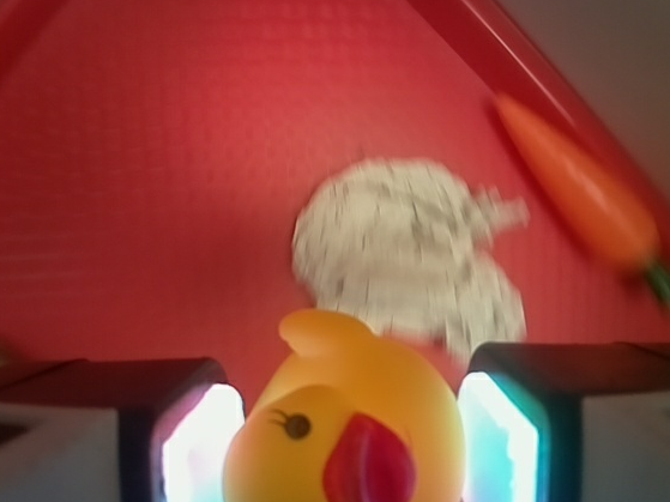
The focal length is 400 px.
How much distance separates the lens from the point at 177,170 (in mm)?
162

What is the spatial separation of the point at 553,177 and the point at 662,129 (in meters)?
0.077

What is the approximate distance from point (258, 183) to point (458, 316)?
10.7 cm

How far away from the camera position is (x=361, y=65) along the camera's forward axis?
0.164 meters

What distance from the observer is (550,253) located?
0.623 ft

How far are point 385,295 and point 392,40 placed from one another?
0.361 feet

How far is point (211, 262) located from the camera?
0.557 ft

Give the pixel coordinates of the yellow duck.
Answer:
[345,440]

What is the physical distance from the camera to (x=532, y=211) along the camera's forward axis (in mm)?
185

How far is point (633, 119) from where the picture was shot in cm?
18.4

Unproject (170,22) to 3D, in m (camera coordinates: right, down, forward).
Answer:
(-0.066, -0.092, 0.152)

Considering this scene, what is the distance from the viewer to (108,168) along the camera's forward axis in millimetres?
158

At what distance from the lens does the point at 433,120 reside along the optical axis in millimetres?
172

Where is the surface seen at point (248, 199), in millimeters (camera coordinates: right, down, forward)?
(-37, -22, 167)
